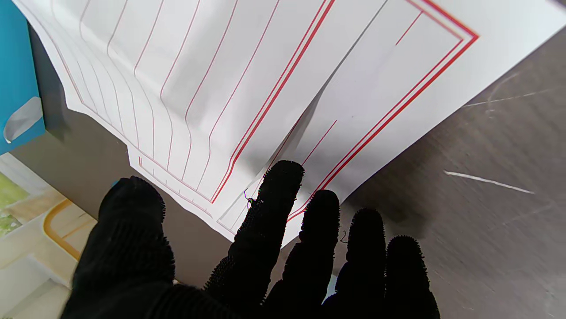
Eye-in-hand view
The spot at pixel (40, 192) and the spot at pixel (243, 120) differ in depth, and the closer of them is the spot at pixel (243, 120).
Between the spot at pixel (133, 43) and the spot at pixel (454, 47), the object deeper in the scene is the spot at pixel (133, 43).
The spot at pixel (459, 220) is at a depth of 126 mm.
The spot at pixel (450, 237) lies at roughly 136 mm from the camera.
In the real scene, the spot at pixel (243, 120) and the spot at pixel (450, 237) are separated by 136 mm, point to point.
A string stretched from the spot at pixel (454, 47) to the spot at pixel (405, 81) would measure 18 mm.
